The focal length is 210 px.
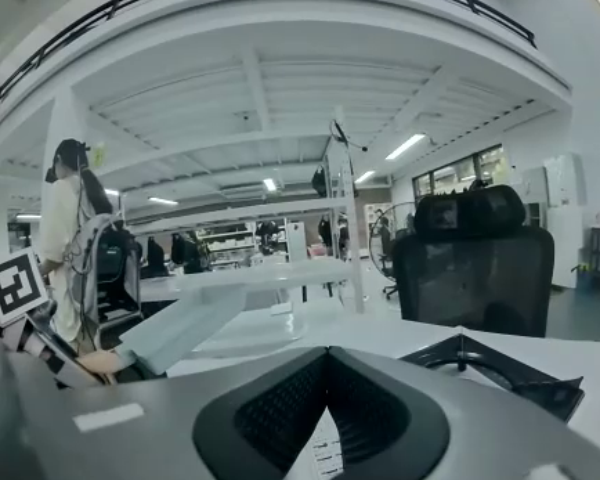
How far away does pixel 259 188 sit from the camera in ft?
15.348

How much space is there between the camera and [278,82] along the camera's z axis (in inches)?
76.31

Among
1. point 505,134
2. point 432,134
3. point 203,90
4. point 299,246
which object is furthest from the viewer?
point 299,246

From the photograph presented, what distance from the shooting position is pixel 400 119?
2.601 meters

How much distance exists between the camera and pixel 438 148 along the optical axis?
3678 mm

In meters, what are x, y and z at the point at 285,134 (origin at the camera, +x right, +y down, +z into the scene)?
(-0.093, -0.596, 1.125)

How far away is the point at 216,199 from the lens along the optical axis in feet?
15.859

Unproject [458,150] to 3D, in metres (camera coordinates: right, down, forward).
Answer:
(3.104, -1.852, 3.270)

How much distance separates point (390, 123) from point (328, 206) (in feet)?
9.007

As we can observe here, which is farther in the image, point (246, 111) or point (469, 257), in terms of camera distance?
point (246, 111)

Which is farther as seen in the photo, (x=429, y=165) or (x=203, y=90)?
(x=429, y=165)

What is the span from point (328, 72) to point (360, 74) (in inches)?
13.63

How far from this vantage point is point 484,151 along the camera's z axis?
2.825 meters

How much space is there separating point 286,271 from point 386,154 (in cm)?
340.0

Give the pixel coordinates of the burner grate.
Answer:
[495, 371]

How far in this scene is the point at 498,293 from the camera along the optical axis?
0.434 meters

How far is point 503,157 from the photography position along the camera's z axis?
2.391 meters

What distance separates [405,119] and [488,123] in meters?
1.819
